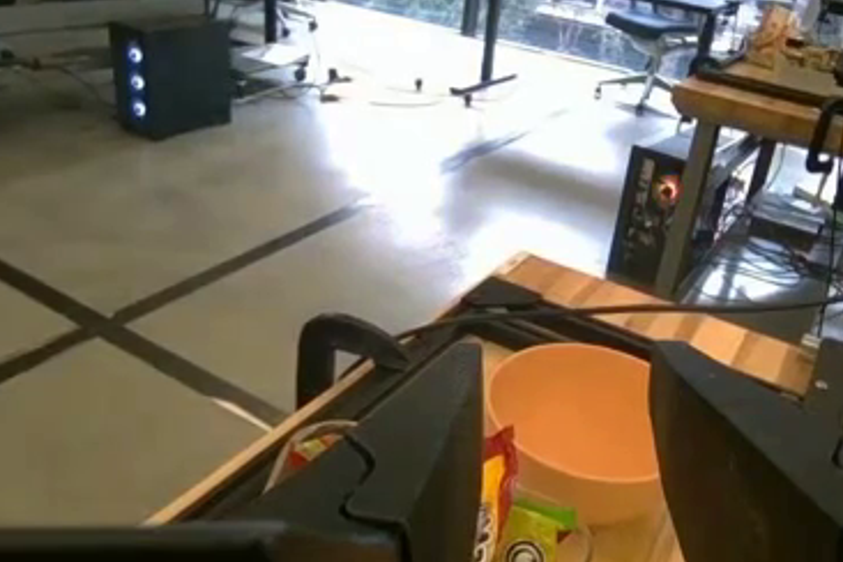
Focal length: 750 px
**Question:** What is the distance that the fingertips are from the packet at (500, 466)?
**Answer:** Approximately 25.5 centimetres.

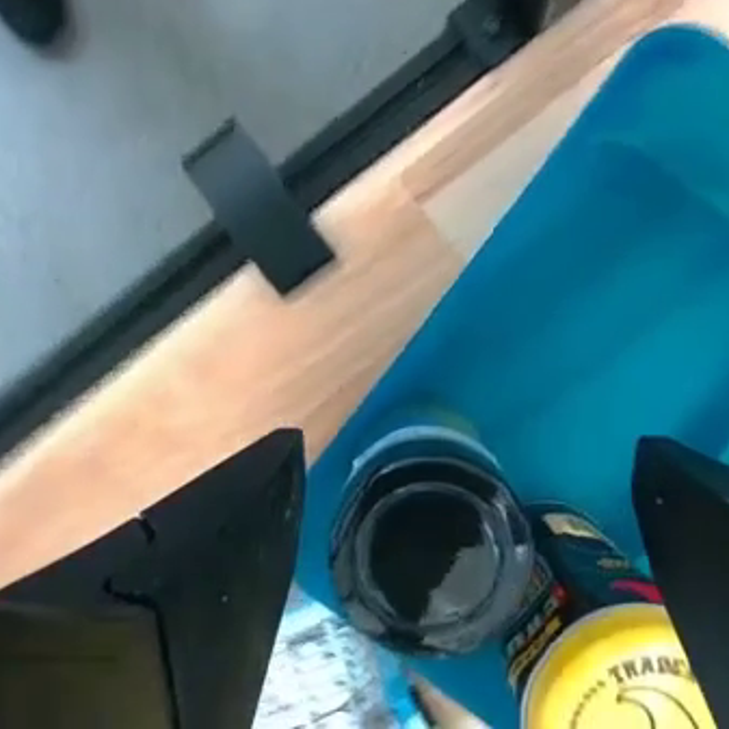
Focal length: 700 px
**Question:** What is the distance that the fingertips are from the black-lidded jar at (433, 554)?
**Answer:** Approximately 4.8 centimetres.

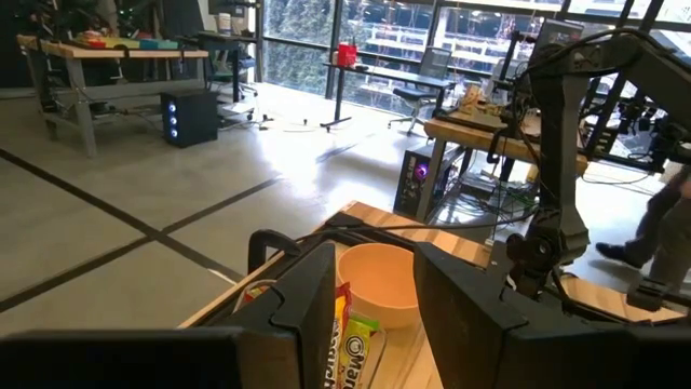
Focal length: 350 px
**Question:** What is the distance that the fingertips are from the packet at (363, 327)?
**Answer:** Approximately 28.5 centimetres.

